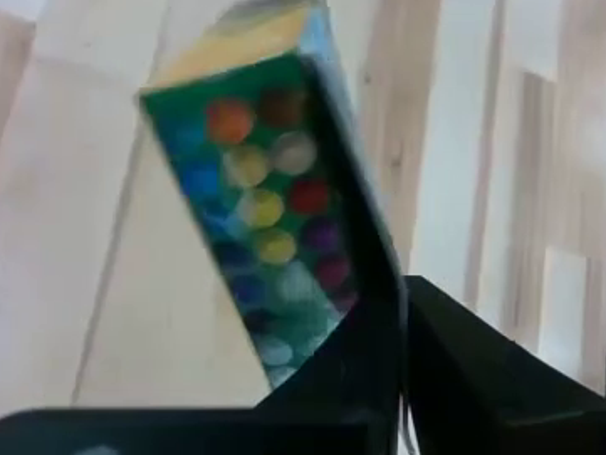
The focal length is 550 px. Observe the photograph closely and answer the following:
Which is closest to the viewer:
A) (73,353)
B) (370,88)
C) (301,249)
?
(301,249)

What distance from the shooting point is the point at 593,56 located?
1.083 ft

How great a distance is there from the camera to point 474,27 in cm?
29.5

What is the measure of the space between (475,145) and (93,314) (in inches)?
7.94

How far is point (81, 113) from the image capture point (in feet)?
0.703

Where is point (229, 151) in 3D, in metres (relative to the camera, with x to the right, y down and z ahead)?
(-0.011, -0.012, 0.087)

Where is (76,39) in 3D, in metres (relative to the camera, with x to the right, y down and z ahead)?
(-0.088, -0.074, 0.217)

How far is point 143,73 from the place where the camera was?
8.84 inches

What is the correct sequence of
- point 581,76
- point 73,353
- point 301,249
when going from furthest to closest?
point 581,76 → point 73,353 → point 301,249

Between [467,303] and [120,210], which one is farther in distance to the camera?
[467,303]

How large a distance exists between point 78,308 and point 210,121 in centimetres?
14.7

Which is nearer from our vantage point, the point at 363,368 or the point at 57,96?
the point at 363,368

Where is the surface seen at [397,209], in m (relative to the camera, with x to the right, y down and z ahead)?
(0.046, -0.009, 0.262)

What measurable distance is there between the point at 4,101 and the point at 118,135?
4.0 cm

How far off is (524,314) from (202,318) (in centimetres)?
16.9

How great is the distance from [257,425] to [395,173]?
237mm

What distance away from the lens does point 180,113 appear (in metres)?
0.084

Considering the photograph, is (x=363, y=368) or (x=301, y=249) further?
(x=301, y=249)

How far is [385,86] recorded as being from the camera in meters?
0.268

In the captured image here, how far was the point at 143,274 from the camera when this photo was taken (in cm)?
21.6

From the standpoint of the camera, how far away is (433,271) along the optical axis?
0.265 metres

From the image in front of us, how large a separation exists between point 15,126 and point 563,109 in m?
0.285

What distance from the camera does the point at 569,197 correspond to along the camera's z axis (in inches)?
12.09
